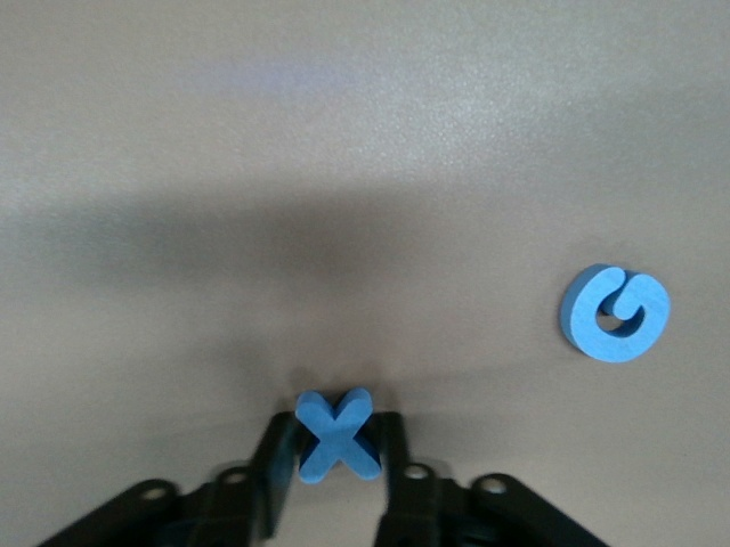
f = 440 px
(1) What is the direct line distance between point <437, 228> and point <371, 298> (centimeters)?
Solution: Approx. 3.0 centimeters.
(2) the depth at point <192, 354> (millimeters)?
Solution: Approx. 144 millimeters.
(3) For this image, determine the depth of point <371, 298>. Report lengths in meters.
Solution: Approx. 0.141 meters.
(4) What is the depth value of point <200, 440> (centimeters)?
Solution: Approx. 15.1 centimeters.
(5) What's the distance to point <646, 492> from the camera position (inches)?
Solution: Approx. 6.3 inches.
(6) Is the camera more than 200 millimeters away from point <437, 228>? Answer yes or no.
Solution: No.
